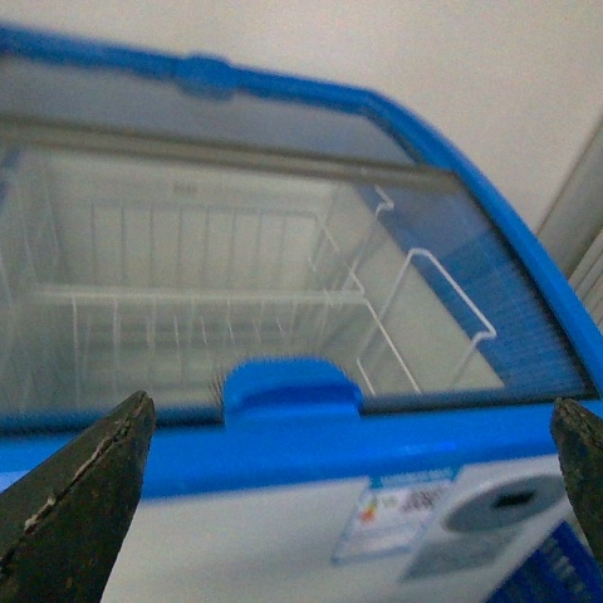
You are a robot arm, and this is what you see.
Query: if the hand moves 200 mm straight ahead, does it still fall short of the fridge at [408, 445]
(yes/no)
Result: No
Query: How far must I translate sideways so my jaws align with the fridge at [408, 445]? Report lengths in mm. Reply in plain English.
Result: Measured left/right from the fingertips, the fridge at [408, 445] sits 49 mm to the right.
